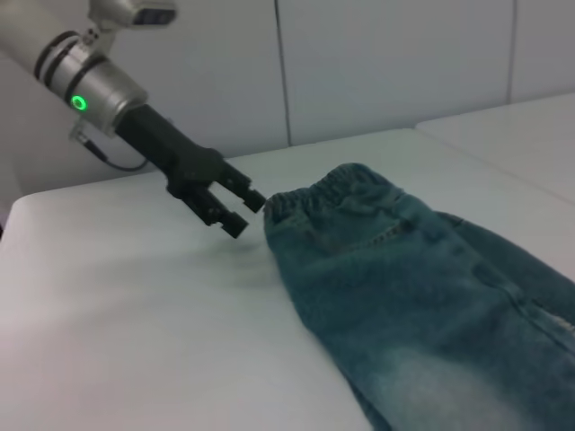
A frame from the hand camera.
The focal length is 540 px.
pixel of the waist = 334,192
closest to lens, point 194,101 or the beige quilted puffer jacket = beige quilted puffer jacket not found
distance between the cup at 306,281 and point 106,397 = not in the image
